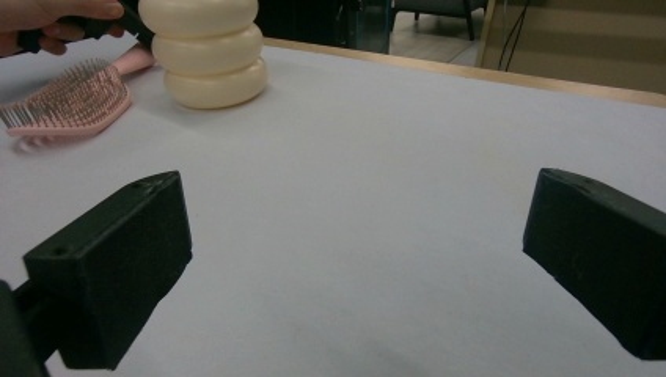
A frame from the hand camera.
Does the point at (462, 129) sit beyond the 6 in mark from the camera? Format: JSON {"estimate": true}
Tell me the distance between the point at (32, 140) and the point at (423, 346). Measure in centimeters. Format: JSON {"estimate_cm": 35.5}
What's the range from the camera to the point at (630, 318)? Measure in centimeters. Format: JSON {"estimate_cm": 6.6}
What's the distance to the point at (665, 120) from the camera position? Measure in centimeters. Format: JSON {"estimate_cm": 27.7}
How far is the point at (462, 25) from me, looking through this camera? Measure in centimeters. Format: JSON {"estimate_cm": 346.1}
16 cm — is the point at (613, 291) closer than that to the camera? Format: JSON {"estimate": true}
